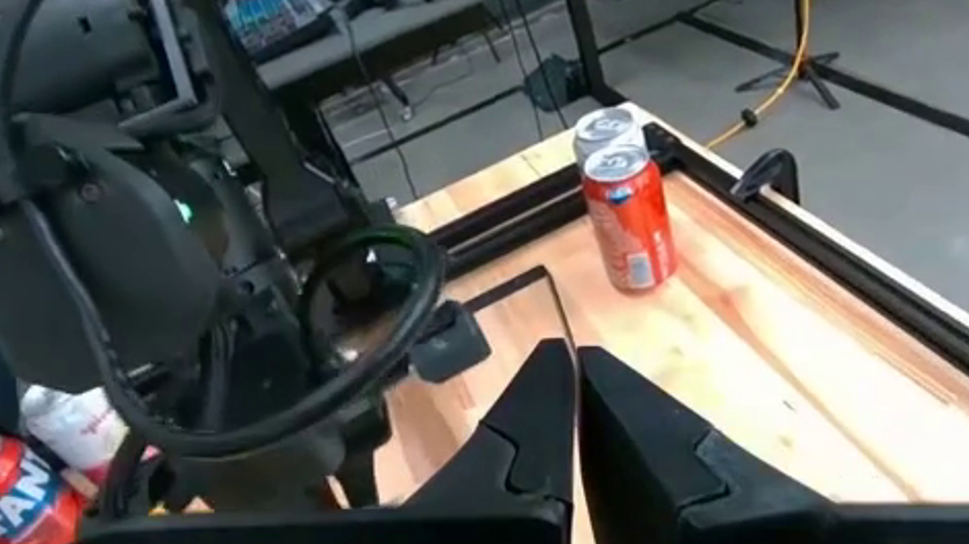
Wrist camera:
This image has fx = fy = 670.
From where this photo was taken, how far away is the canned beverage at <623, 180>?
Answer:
Approximately 0.537 metres
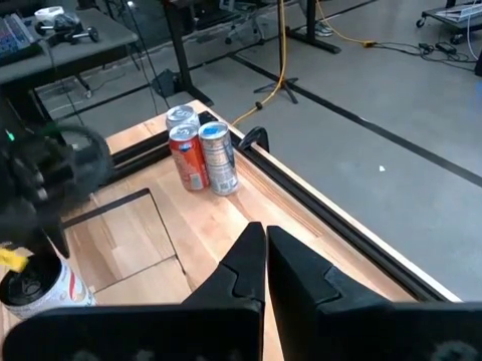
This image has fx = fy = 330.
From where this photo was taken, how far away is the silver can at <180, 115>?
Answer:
Approximately 0.627 metres
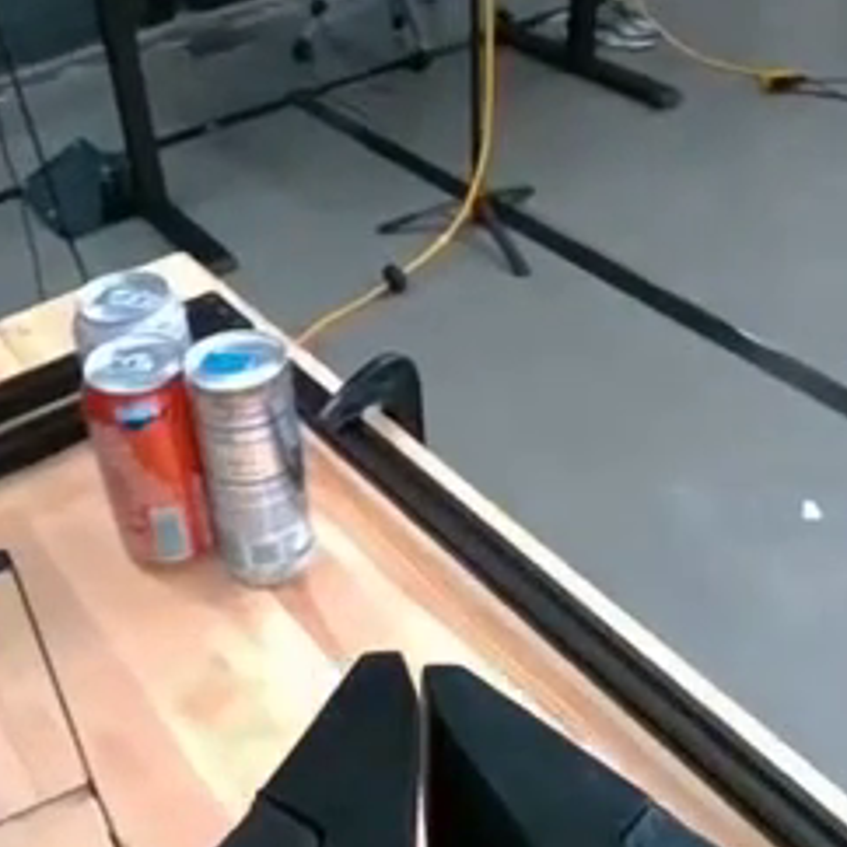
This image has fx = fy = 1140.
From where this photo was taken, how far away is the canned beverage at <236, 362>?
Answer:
Approximately 0.563 metres
